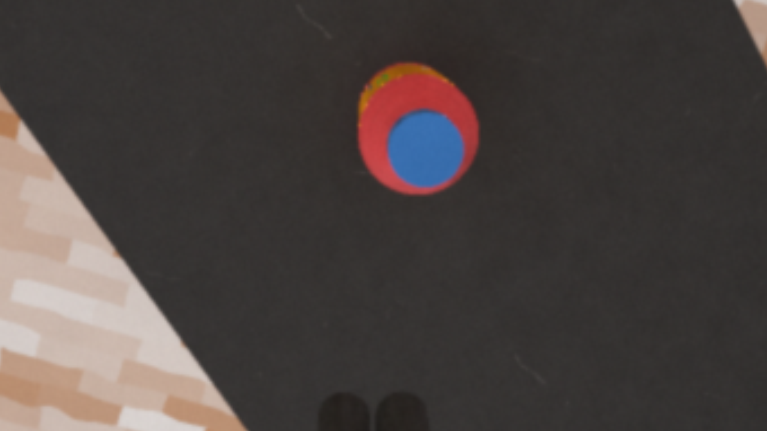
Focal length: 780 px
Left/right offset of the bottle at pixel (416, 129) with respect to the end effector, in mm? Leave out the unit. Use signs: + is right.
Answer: 18
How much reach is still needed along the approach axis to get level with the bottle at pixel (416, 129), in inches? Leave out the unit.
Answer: 7.8
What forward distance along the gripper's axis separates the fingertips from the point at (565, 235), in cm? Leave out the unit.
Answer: 31.4
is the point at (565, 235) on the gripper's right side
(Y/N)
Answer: Y
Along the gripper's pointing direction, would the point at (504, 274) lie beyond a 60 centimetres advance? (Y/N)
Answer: N
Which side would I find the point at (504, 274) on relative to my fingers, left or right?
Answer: right
